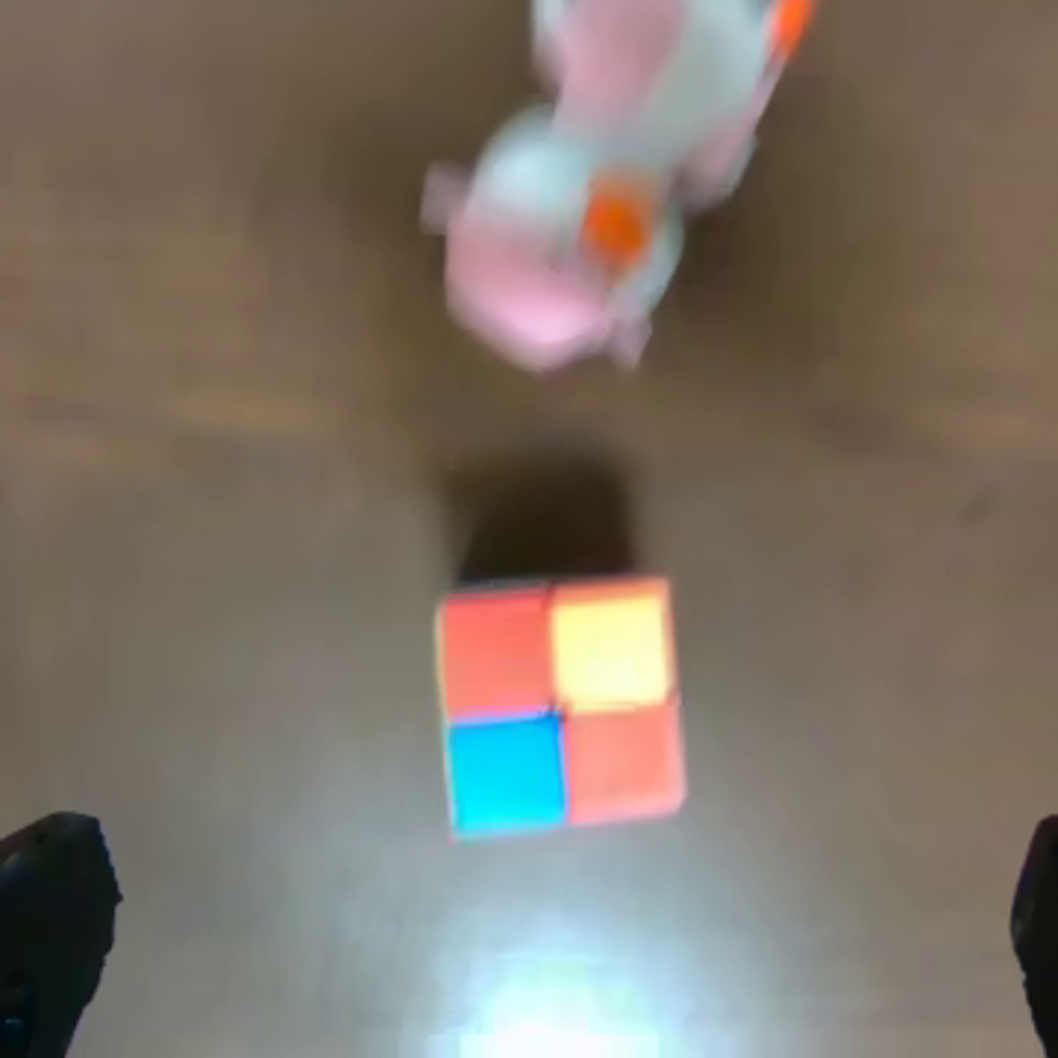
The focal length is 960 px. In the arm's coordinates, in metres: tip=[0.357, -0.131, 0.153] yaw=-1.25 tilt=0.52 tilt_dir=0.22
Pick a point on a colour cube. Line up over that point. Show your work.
Colour cube: pixel (556, 665)
Spot straight below the gripper: (513, 720)
Offset right in the image ≈ 0.009 m
Offset up in the image ≈ 0.012 m
Image right, in the arm's axes = (cos(yaw), sin(yaw)) = (cos(-1.25), sin(-1.25)) = (0.315, -0.949)
Image up, in the arm's axes = (-sin(yaw), cos(yaw)) = (0.949, 0.315)
Move = offset right × image right + offset up × image up = 0.009 × (0.315, -0.949) + 0.012 × (0.949, 0.315) = (0.014, -0.005) m
Goal = tip + move = (0.357, -0.131) + (0.014, -0.005) = (0.371, -0.136) m
Length of the move = √(0.014² + (-0.005)²) = 0.015 m
Lined up to begin with (within 0.02 m)? 0.015 < 0.02, so yes
